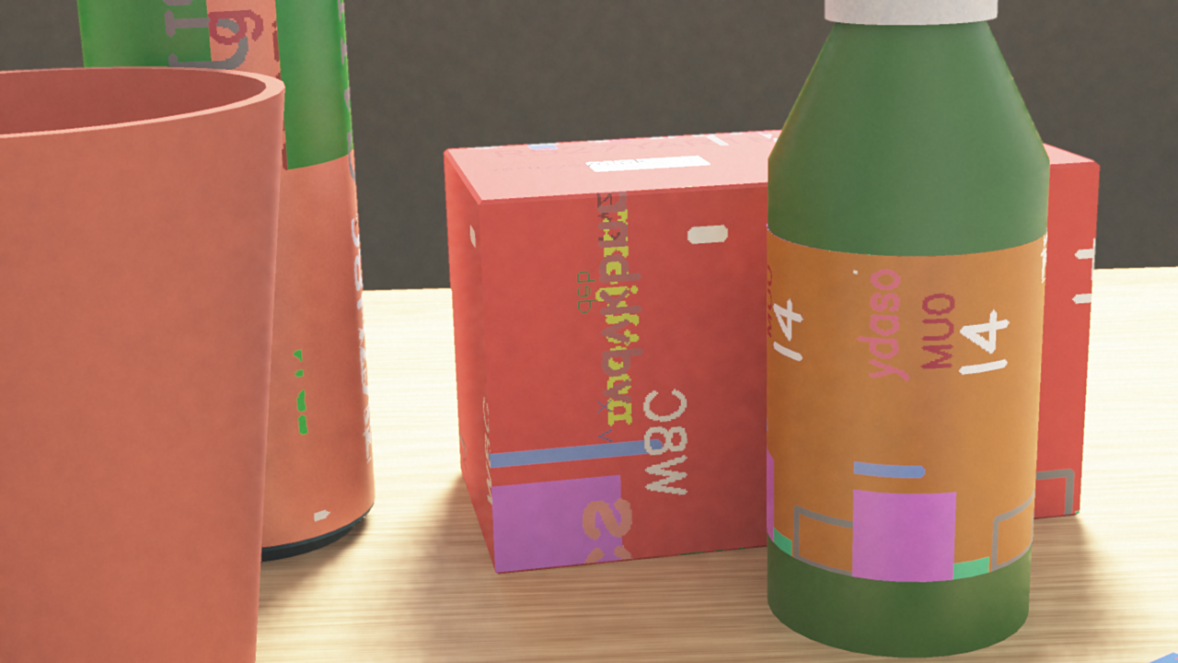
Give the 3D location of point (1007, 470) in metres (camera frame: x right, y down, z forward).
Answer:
(0.075, 0.025, 0.299)

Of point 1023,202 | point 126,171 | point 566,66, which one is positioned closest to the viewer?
point 126,171

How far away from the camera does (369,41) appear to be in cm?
77.1

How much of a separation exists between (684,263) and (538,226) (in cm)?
3.0

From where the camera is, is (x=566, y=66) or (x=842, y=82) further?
(x=566, y=66)

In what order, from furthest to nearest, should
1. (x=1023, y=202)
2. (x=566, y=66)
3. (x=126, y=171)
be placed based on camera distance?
(x=566, y=66)
(x=1023, y=202)
(x=126, y=171)

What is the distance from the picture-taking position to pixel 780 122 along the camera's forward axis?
2.569 ft

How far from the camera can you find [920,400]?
0.290m

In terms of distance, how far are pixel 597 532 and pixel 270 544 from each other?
0.224ft

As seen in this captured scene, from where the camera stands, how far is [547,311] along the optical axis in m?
0.331

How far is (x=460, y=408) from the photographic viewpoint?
39.1 cm

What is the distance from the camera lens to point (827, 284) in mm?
291

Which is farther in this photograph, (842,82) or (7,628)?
(842,82)

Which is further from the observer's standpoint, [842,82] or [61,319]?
[842,82]

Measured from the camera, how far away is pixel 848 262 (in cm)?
28.7

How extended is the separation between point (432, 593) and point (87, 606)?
86 mm

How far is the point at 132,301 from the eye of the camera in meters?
0.251

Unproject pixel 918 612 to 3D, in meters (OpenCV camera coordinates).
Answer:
(0.059, 0.051, 0.301)

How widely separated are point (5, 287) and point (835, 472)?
0.472 ft

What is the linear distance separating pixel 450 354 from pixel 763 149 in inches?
6.28

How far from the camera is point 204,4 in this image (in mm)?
318

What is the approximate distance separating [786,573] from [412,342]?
8.82 inches

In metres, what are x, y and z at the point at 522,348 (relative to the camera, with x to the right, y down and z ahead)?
(-0.013, 0.003, 0.332)
